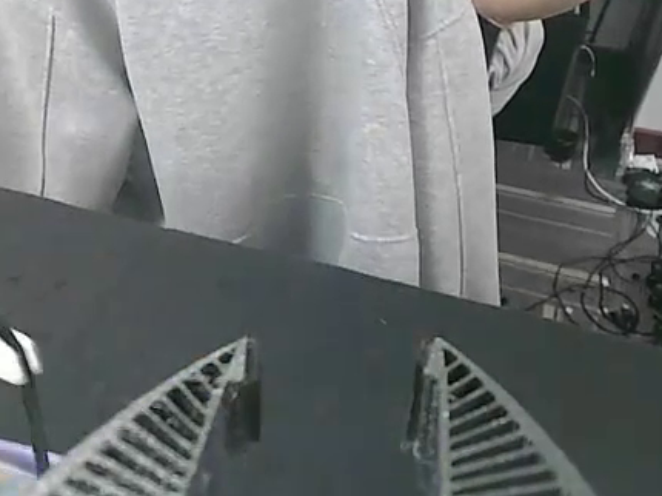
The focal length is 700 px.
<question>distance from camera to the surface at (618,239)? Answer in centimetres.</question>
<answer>113.0 cm.</answer>
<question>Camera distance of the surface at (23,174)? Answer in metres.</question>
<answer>0.718 m.</answer>
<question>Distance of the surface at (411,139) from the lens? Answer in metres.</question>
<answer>0.654 m.</answer>
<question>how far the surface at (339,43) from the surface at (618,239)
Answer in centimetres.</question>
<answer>70.7 cm.</answer>
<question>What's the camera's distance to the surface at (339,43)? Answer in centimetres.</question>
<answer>60.8 cm.</answer>
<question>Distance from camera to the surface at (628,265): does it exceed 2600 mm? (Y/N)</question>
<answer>N.</answer>
